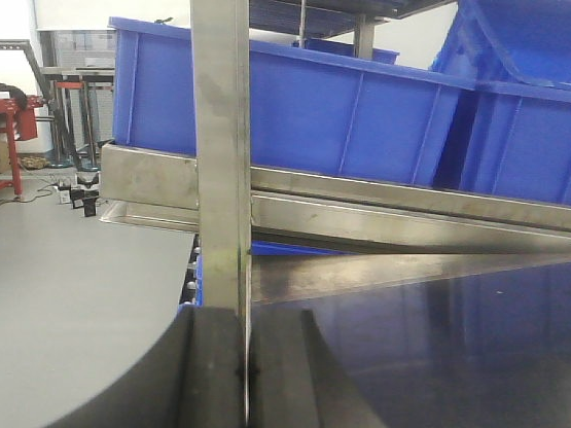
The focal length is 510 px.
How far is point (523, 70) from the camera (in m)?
0.942
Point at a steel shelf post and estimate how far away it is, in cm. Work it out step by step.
Position in the image: (221, 154)
Edges: (198, 160), (249, 160)
Size in pixels = 249 − 198 = 51 px
Physical size ≈ 6.0 cm
Distance from the camera = focal length × physical size / size in pixels = 510 × 6.0 / 51 = 60.0 cm
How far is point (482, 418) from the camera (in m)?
0.317
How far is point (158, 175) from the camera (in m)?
0.645
